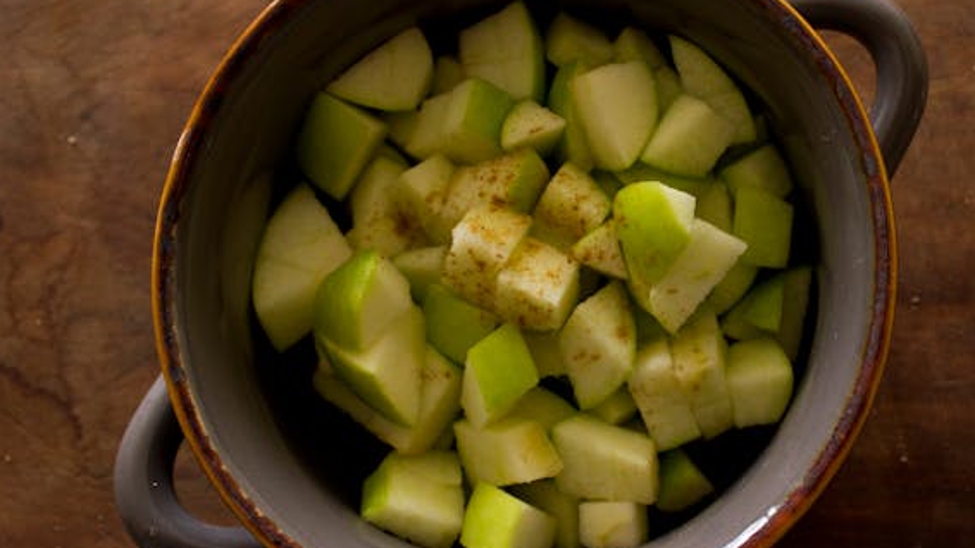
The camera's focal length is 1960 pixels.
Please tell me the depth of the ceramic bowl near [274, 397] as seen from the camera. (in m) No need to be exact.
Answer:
approximately 0.56 m
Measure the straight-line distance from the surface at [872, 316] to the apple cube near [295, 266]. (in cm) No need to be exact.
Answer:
approximately 16 cm
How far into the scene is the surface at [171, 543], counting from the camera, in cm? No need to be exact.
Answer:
approximately 52 cm
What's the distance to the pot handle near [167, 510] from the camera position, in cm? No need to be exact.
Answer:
approximately 53 cm
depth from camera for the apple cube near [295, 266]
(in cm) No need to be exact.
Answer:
approximately 55 cm
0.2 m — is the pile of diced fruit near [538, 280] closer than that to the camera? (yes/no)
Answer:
no
